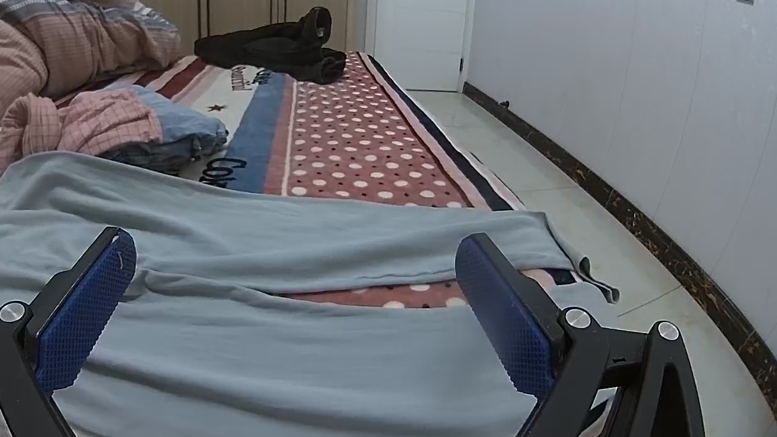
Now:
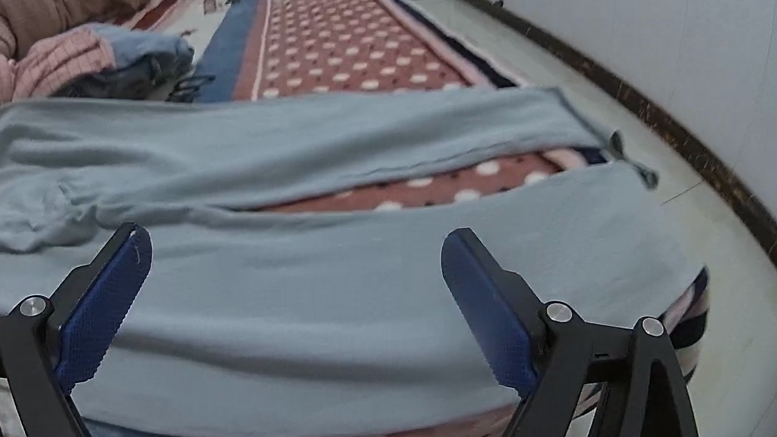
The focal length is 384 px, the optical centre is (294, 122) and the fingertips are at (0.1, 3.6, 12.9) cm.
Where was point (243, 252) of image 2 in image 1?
[277, 329]
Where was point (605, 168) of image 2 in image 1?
[571, 288]
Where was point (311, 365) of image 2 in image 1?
[328, 418]
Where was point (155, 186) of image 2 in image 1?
[198, 262]
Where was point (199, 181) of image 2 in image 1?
[238, 265]
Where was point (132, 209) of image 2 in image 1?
[181, 280]
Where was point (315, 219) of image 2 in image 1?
[336, 309]
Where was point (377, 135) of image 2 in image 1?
[390, 246]
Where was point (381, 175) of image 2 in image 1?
[390, 279]
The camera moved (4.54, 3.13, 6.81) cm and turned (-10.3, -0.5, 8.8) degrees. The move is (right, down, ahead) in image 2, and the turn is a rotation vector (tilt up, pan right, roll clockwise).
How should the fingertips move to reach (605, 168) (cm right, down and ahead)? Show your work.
Match in image 1: (571, 288)
Lens distortion: too large to triangulate
Depth by eye ≈ 23.1 cm
Right of the camera ≈ 25.0 cm
Down from the camera ≈ 3.7 cm
From the fingertips = (right, down, depth) − fingertips = (25.0, 3.7, 23.1) − (0.1, 3.6, 12.9) = (24.9, 0.1, 10.2) cm
If I closed now, would that point be between the fingertips? no
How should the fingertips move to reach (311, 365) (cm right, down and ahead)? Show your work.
Match in image 1: (328, 418)
Lens distortion: too large to triangulate
Depth by eye ≈ 17.6 cm
Right of the camera ≈ 0.9 cm
Down from the camera ≈ 13.0 cm
From the fingertips = (right, down, depth) − fingertips = (0.9, 13.0, 17.6) − (0.1, 3.6, 12.9) = (0.8, 9.4, 4.7) cm
If I closed now, would that point be between the fingertips? no
